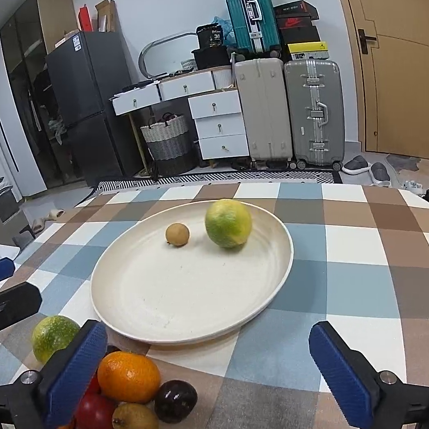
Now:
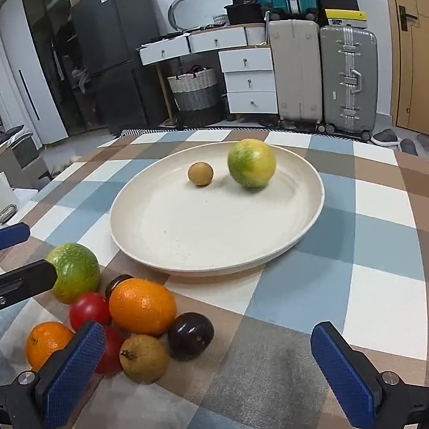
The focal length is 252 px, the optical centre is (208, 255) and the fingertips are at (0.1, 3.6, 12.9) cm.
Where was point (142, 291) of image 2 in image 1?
[126, 362]
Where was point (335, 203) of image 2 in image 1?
[306, 254]
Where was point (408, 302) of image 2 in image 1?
[384, 342]
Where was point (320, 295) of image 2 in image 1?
[296, 349]
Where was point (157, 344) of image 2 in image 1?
[145, 411]
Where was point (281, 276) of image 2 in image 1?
[257, 336]
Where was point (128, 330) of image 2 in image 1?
[117, 399]
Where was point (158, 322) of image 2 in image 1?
[144, 391]
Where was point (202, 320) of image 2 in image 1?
[185, 386]
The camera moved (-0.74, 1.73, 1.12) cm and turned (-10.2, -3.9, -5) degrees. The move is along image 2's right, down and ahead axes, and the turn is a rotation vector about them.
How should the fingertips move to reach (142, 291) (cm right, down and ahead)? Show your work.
Same point in image 1: (126, 362)
Lens distortion: too large to triangulate
Estimated depth ≈ 15.1 cm
Right of the camera ≈ -4.1 cm
Down from the camera ≈ 2.2 cm
From the fingertips = (right, down, depth) − fingertips = (-4.1, 2.2, 15.1) − (0.1, 3.6, 12.9) = (-4.2, -1.4, 2.2) cm
Between the fingers? no
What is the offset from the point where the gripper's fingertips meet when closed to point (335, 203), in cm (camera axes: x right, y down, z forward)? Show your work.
Same point in image 1: (306, 254)
Lens distortion: too large to triangulate
Estimated depth ≈ 22.9 cm
Right of the camera ≈ 12.9 cm
Down from the camera ≈ -5.3 cm
From the fingertips = (right, down, depth) − fingertips = (12.9, -5.3, 22.9) − (0.1, 3.6, 12.9) = (12.8, -8.9, 10.0) cm
Between the fingers? no
